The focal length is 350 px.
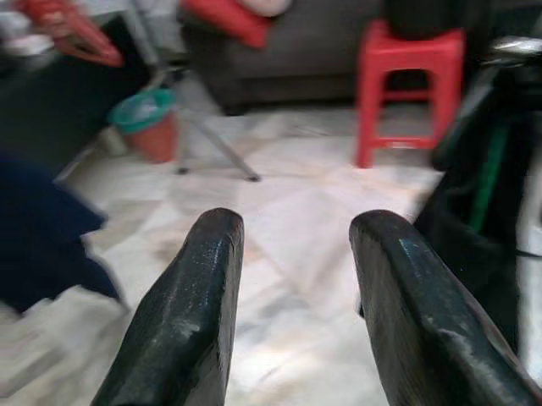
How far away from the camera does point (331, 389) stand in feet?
2.72

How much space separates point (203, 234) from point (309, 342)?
2.989ft

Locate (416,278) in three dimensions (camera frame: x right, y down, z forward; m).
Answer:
(0.027, 0.015, 0.064)

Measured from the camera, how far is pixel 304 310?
0.96 meters

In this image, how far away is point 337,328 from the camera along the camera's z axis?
915 mm

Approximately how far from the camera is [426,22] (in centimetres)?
93.2

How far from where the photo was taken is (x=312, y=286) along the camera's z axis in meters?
1.00

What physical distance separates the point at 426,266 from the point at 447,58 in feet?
3.57

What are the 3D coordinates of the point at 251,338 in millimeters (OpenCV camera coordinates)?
(-66, 377, 935)

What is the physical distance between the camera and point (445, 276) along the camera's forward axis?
0.06 metres

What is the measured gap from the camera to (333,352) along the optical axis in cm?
88.1

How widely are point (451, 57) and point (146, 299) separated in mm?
1116

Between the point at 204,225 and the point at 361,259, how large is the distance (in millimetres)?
44

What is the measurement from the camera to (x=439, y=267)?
0.07m

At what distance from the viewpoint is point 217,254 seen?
2.73 inches

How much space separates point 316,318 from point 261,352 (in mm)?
174

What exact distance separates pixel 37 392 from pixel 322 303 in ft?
2.67

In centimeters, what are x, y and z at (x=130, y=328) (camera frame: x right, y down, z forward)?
(-2.5, 2.2, 5.9)
